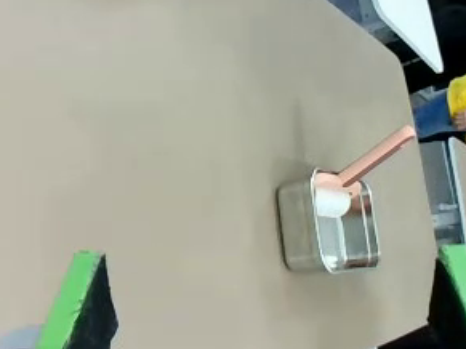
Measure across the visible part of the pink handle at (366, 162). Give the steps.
Real size ≈ 11.2 cm
Endpoints: (339, 182), (413, 128)
Apparent size = √((413 - 339)² + (182 - 128)²) = 92 px
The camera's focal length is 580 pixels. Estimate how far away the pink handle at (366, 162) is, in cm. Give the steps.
Distance = focal length × real size / apparent size = 580 × 11.2 / 92 = 70.6 cm
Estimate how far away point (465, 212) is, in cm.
203.6
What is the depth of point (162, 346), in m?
0.459
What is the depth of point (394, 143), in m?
0.690
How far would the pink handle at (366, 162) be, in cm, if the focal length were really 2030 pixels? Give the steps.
Distance = focal length × real size / apparent size = 2030 × 11.2 / 92 = 247.1 cm
